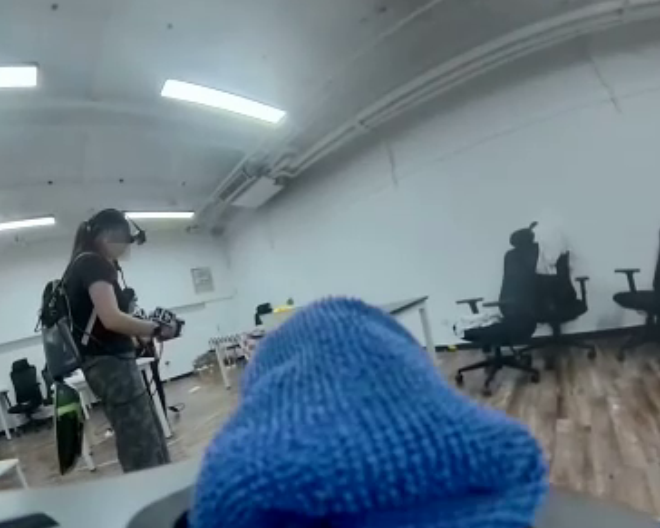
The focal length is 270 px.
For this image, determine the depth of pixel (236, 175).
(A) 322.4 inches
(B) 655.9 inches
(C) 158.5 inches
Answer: C
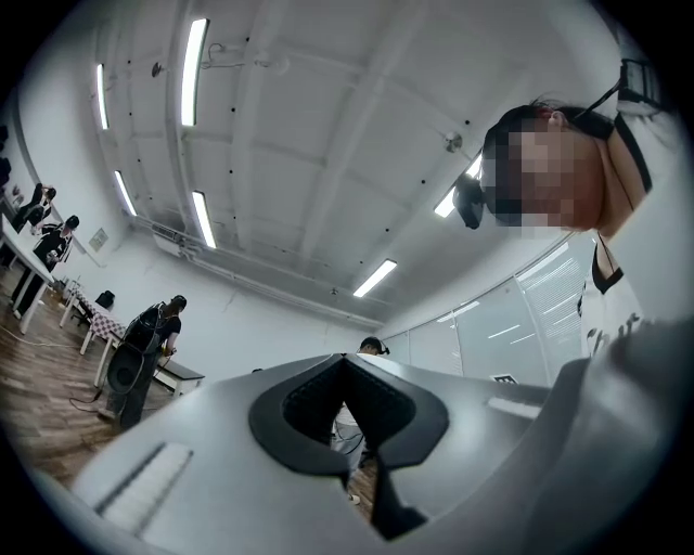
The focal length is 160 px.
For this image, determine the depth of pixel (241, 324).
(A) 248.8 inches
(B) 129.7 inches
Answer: B
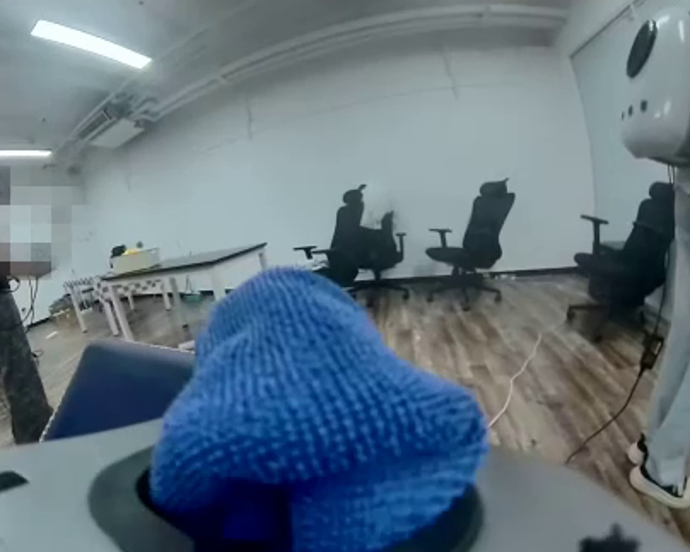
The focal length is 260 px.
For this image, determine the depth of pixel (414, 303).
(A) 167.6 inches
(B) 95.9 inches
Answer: B
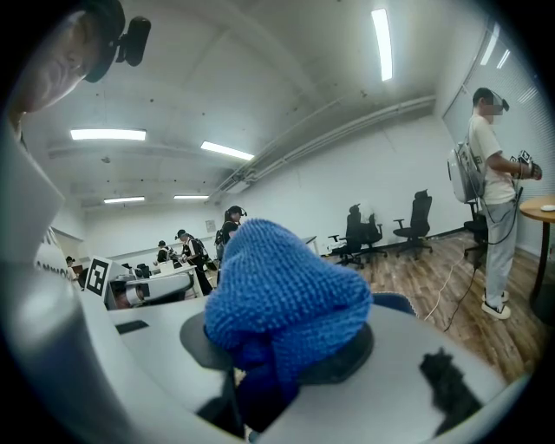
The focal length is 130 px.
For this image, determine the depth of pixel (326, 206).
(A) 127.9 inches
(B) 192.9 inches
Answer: A
